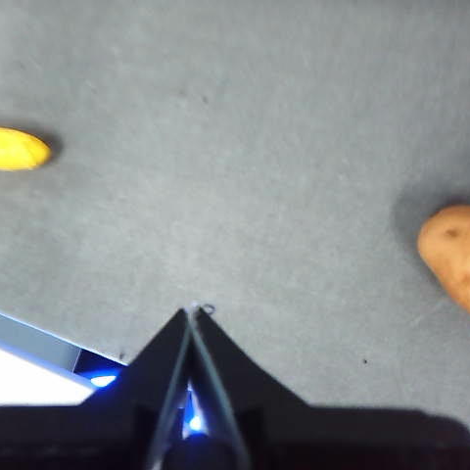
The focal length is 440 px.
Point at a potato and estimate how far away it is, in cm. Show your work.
Pixel: (457, 240)
Endpoints: (457, 206), (457, 302)
Size in pixels = 302 − 206 = 96 px
Actual size ≈ 6.7 cm
Distance = focal length × actual size / size in pixels = 440 × 6.7 / 96 = 30.7 cm
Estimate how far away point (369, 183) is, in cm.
36.9
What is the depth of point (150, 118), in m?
0.430
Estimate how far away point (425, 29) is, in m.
0.375
